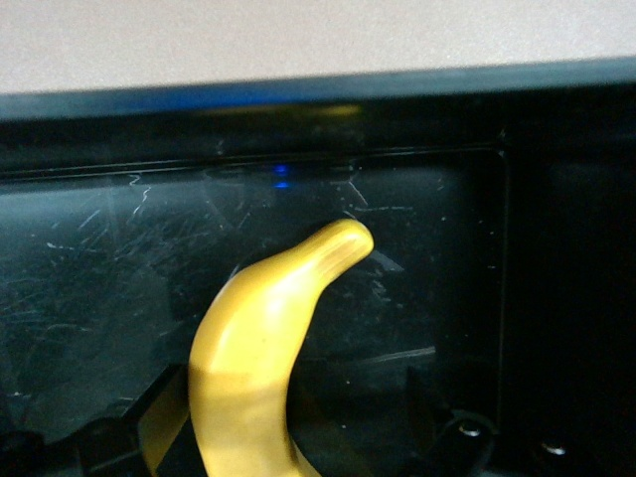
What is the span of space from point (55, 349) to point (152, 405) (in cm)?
7.5

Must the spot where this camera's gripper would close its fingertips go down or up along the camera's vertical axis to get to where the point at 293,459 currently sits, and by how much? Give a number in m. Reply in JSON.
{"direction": "down", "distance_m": 0.023}

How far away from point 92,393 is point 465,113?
18.3 cm

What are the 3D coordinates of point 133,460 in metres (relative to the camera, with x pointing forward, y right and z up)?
(0.085, -0.042, -0.049)

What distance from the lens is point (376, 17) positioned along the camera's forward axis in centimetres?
14.6

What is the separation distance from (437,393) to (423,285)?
0.174 ft

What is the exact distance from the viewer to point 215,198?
15.4cm

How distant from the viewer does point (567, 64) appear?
0.055 metres

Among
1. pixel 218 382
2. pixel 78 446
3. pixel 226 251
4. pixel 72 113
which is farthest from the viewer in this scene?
pixel 226 251

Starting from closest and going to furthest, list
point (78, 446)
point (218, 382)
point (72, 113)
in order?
point (72, 113) → point (78, 446) → point (218, 382)

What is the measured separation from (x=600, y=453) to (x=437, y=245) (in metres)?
0.091

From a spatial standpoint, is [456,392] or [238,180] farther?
[456,392]

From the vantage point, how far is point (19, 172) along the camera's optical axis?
145 mm

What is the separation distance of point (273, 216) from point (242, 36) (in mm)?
69

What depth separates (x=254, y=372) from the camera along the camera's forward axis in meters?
0.137

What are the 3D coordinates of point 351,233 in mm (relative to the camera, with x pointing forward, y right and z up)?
(140, 11, 4)

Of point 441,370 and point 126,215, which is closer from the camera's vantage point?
point 126,215

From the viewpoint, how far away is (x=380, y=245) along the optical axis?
0.532ft

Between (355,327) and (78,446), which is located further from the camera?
(355,327)

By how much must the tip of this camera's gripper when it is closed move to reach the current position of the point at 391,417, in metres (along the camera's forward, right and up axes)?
(0.014, 0.043, -0.019)

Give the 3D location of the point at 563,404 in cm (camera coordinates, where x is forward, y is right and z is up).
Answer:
(14.4, 9.1, -6.1)

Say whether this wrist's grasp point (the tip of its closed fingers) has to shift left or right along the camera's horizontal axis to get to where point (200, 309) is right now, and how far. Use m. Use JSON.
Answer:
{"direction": "left", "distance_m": 0.041}

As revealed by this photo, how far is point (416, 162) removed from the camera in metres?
0.156

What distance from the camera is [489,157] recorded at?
0.157m

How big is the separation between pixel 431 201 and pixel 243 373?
0.327 feet

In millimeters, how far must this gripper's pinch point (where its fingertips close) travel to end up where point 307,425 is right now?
25

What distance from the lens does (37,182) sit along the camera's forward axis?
0.149 meters
